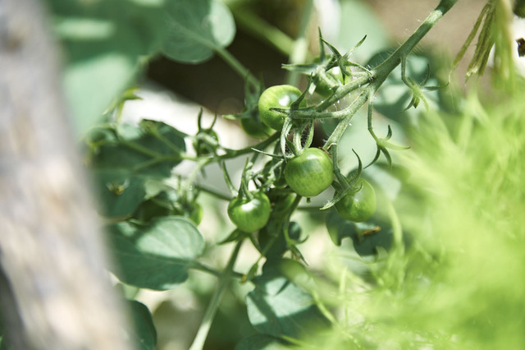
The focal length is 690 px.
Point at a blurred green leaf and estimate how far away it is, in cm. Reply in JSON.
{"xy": [133, 163], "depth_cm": 38.7}
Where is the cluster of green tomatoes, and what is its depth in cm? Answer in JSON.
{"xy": [296, 170], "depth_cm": 28.0}
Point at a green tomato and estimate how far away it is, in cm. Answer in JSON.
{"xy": [309, 172], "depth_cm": 27.8}
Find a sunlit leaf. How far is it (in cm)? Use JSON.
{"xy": [156, 251], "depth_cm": 36.3}
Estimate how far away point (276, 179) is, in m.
0.316
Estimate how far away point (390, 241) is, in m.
0.380
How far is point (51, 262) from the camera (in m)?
0.204
